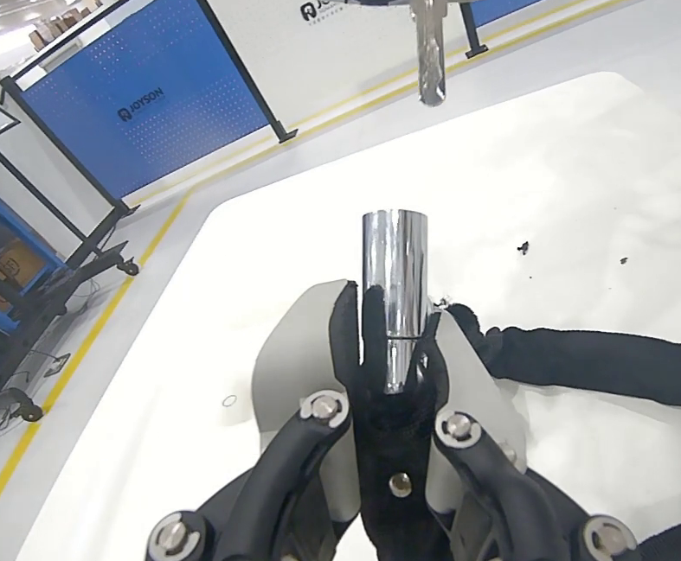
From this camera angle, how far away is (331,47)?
2.814m

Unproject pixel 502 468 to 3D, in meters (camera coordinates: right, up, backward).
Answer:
(0.032, -0.037, -0.076)

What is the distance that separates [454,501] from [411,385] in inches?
1.32

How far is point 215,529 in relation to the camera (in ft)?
0.252

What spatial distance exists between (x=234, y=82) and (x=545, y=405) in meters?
3.212

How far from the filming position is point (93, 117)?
10.638ft

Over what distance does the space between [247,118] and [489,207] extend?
120.44 inches

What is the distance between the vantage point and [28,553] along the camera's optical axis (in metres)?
0.298

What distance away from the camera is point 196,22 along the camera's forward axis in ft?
9.132

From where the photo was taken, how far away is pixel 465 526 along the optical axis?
78 mm

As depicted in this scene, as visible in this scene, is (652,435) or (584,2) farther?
(584,2)

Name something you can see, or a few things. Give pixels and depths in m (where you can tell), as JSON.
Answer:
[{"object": "key", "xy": [428, 49]}, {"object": "chrome lock cylinder", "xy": [393, 274], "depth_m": 0.123}]

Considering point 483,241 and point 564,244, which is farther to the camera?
point 483,241

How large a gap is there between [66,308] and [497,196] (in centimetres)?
292.1

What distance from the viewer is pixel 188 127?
10.555ft

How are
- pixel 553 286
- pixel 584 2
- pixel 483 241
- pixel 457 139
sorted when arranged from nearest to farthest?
pixel 553 286, pixel 483 241, pixel 457 139, pixel 584 2

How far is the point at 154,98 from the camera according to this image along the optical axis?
3118mm

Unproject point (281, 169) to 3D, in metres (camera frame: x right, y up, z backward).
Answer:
(-0.364, 0.692, -2.747)
